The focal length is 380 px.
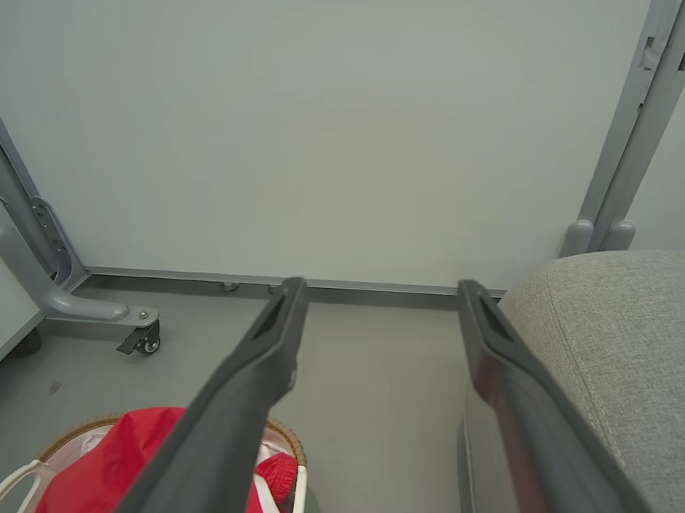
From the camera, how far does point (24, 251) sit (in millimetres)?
632

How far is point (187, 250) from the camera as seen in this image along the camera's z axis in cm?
73.5

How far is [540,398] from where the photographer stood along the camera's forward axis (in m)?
0.067

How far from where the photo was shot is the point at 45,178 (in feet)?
2.247

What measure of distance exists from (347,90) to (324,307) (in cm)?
42.4

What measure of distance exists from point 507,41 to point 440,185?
210 millimetres

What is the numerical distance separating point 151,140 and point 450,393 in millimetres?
625

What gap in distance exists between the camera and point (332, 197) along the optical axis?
62.2cm

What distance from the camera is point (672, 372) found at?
0.722 ft

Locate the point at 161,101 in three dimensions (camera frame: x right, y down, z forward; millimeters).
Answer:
(-266, -229, 571)

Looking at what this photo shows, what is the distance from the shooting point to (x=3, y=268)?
2.031ft

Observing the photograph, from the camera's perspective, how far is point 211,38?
509 mm

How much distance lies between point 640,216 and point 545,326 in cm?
41.5

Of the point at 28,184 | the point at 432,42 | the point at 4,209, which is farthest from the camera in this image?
the point at 28,184

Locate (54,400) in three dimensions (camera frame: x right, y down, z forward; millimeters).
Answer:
(-476, 239, 638)

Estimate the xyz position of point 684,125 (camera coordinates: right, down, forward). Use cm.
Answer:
(46.6, -17.9, 47.0)

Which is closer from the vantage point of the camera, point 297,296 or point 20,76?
point 297,296

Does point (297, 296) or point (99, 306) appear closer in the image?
point (297, 296)

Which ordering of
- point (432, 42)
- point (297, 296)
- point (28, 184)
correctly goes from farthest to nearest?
1. point (28, 184)
2. point (432, 42)
3. point (297, 296)

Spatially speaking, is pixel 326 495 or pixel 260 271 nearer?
pixel 326 495

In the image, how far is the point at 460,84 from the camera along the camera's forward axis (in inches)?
19.42

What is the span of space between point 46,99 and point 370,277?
1.956 ft

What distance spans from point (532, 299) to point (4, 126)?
0.829 metres
